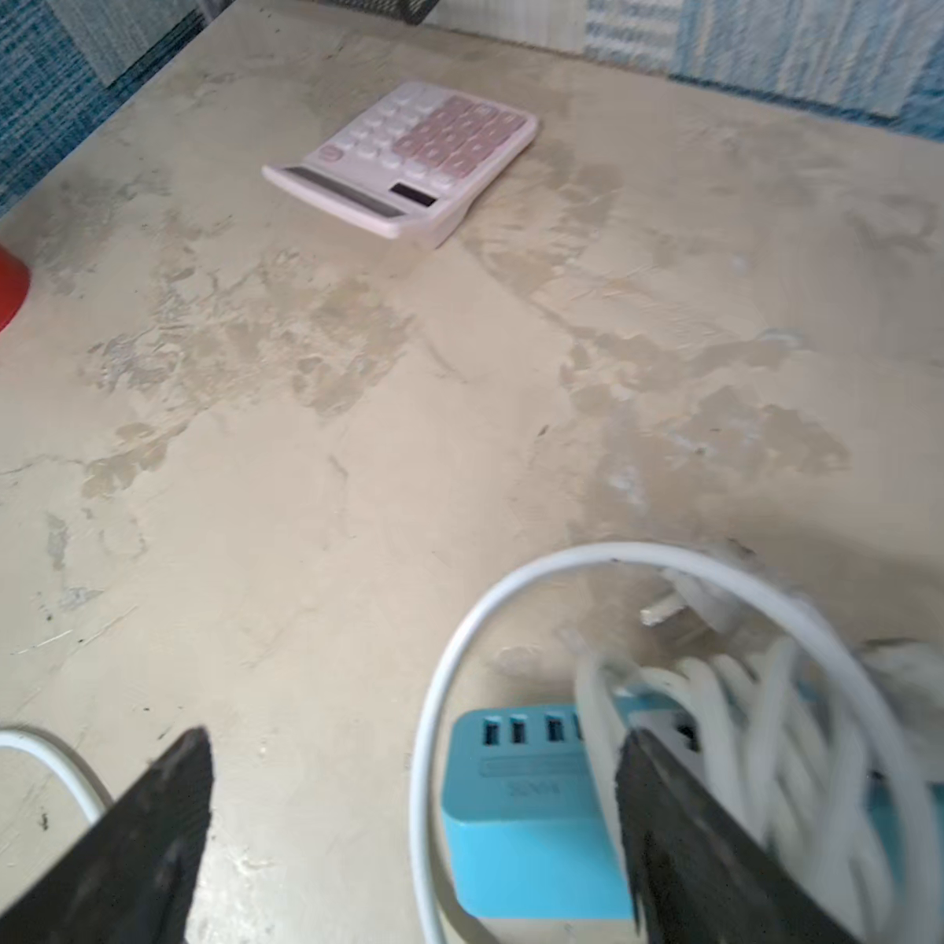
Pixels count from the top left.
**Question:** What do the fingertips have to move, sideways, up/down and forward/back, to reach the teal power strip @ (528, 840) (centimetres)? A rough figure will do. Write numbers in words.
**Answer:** right three centimetres, down seven centimetres, forward three centimetres

